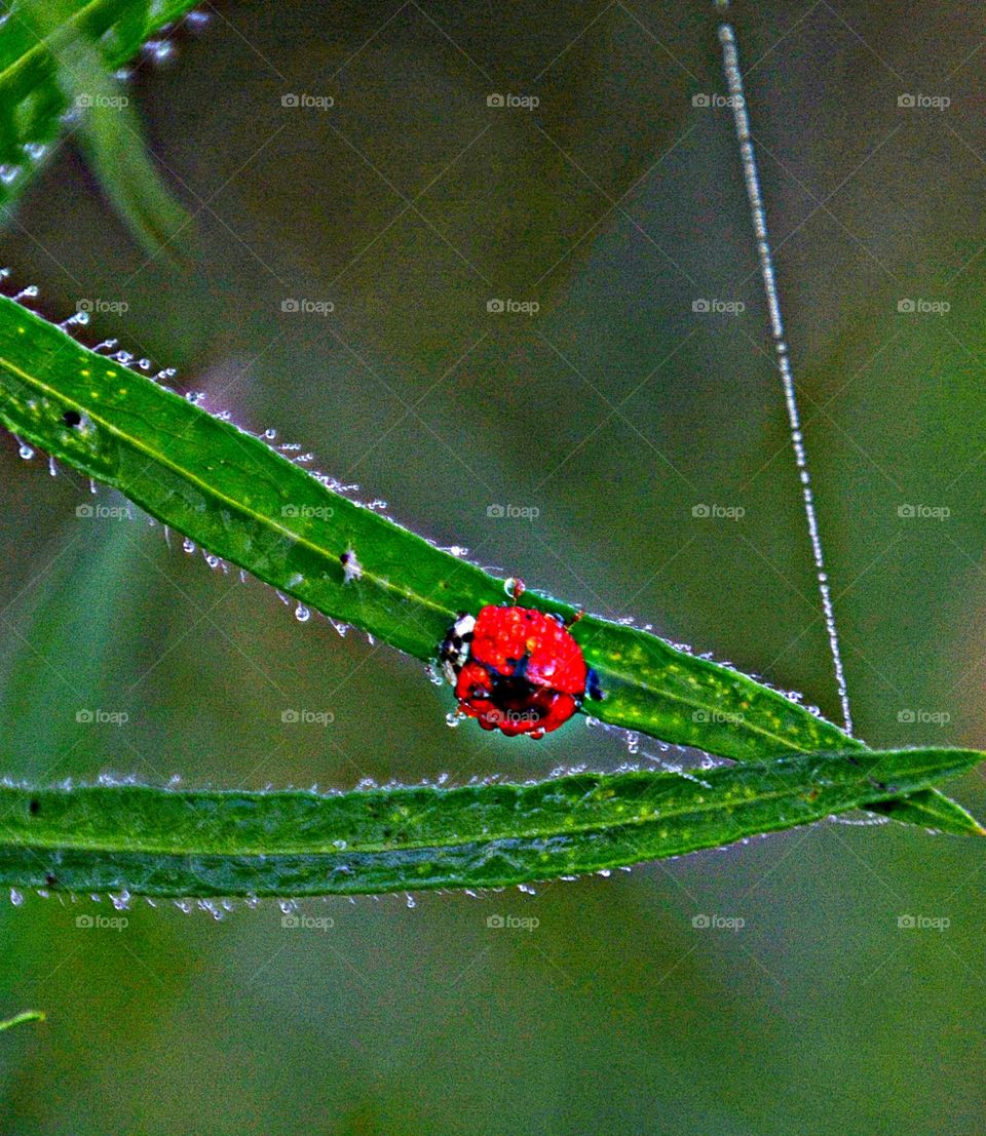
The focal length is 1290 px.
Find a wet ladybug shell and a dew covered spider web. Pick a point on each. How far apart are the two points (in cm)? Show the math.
Wet ladybug shell: at (516, 669), depth: about 4.3 cm
Dew covered spider web: at (780, 347), depth: about 5.9 cm
Difference across the image: about 1.8 cm
Depth difference = 5.9 - 4.3 = 1.6 cm
Total distance = sqrt(difference across the image^2 + depth difference^2) = sqrt(1.8^2 + 1.6^2) = 2.4 cm
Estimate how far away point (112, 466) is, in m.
0.04
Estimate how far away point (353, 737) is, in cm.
5.6
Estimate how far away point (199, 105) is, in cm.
5.6
